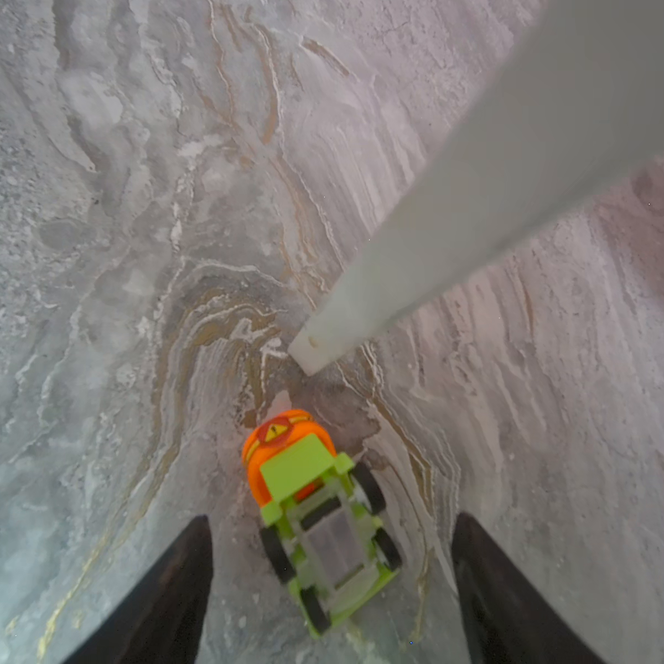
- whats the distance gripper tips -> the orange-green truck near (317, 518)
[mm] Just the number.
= 7
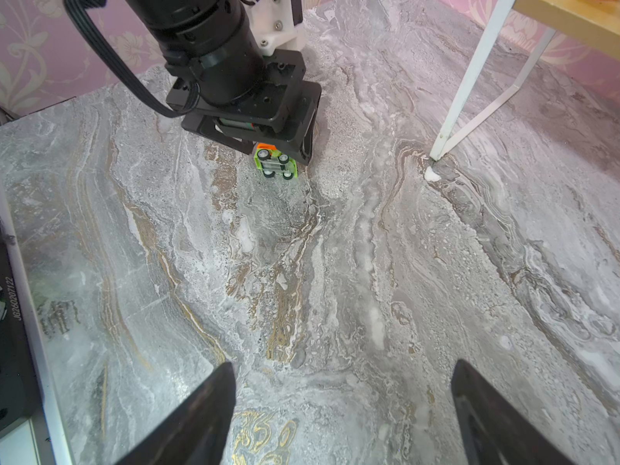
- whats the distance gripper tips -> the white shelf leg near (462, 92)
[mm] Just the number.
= 256
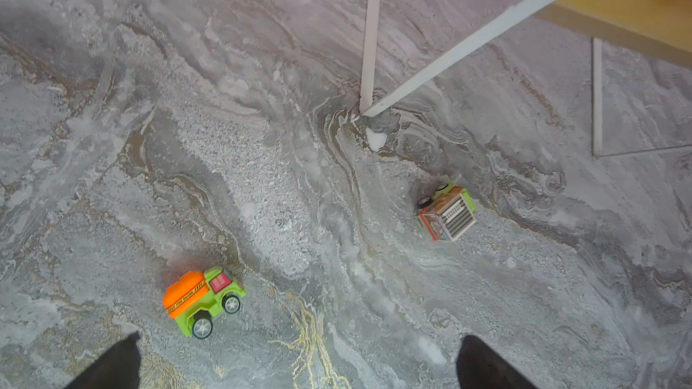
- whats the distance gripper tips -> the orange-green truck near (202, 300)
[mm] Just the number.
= 146
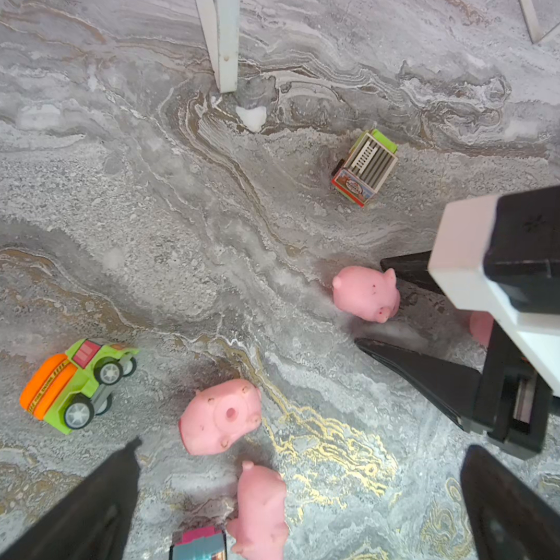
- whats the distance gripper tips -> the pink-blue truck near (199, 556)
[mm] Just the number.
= 126
